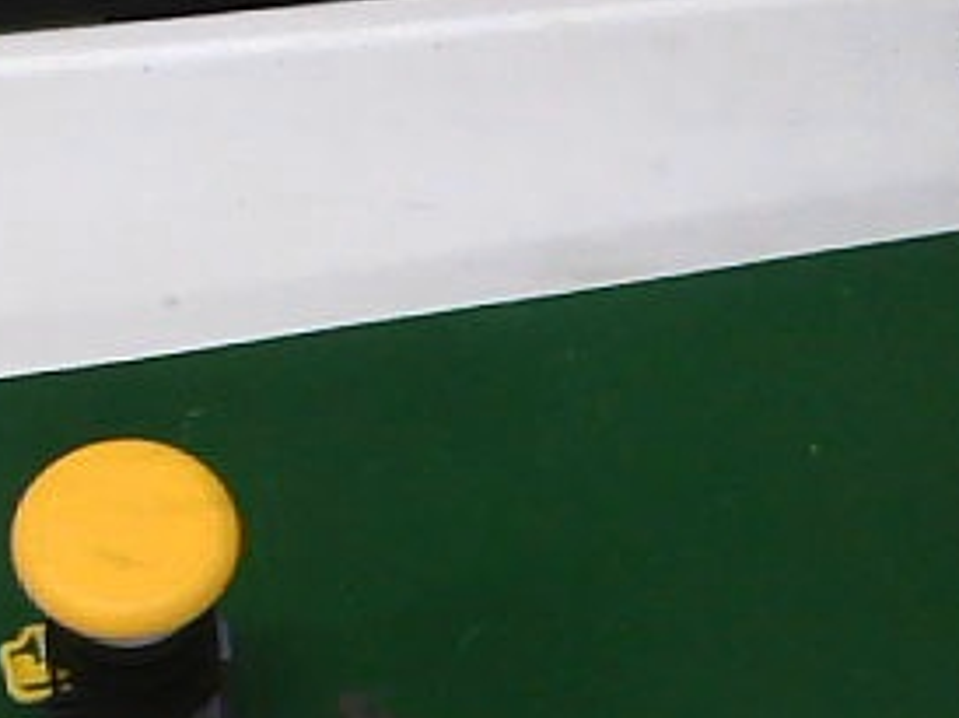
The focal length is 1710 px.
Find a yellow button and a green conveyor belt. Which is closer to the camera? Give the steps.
Yellow button: at (124, 530), depth ~ 28.9 cm
Green conveyor belt: at (729, 565), depth ~ 37.2 cm
Comparison: 28.9 < 37.2
Answer: yellow button
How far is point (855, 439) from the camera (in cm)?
39.1
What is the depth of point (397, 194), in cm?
51.7
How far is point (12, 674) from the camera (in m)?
0.330
